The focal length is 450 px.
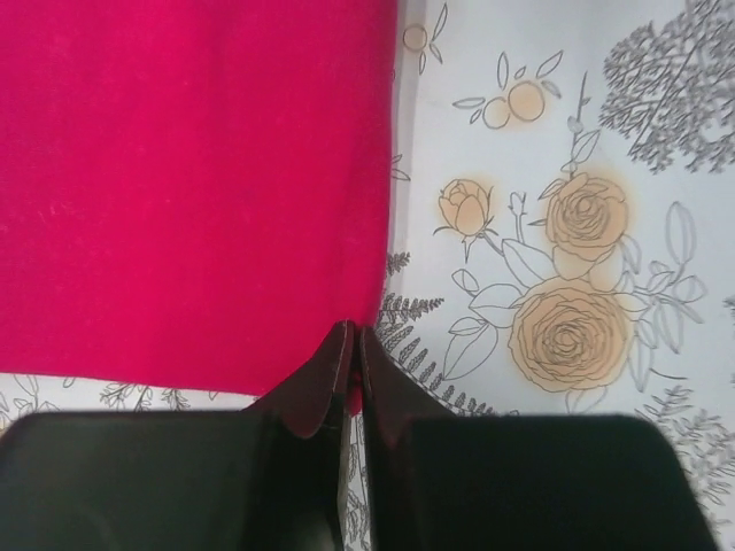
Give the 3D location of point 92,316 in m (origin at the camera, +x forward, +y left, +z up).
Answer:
(0.161, 0.096, -0.013)

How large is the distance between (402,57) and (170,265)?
105 mm

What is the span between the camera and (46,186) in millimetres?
154

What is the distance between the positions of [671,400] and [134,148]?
0.659 ft

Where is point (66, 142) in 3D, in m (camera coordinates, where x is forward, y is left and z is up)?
(0.151, 0.099, 0.047)

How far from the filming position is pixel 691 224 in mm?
145

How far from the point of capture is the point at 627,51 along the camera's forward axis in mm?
141

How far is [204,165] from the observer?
14.9cm

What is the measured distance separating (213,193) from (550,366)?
12.9 cm

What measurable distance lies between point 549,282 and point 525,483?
134 mm

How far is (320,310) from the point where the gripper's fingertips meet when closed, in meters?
0.014

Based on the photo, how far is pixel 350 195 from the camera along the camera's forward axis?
0.483ft

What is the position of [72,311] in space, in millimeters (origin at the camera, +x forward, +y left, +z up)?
(161, 103, -12)

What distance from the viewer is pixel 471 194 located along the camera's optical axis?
151 mm

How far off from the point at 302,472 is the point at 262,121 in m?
0.125

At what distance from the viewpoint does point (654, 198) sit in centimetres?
14.5

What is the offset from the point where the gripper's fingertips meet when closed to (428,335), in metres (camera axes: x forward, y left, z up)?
(0.009, -0.026, -0.002)

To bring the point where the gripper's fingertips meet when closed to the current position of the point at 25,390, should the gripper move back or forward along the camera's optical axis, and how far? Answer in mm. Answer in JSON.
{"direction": "forward", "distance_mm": 29}

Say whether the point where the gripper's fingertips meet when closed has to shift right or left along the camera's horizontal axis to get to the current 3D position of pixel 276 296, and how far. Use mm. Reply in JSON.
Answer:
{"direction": "left", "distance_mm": 26}

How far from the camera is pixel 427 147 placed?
151 millimetres

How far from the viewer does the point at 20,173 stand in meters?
0.155

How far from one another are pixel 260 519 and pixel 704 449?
0.589 feet
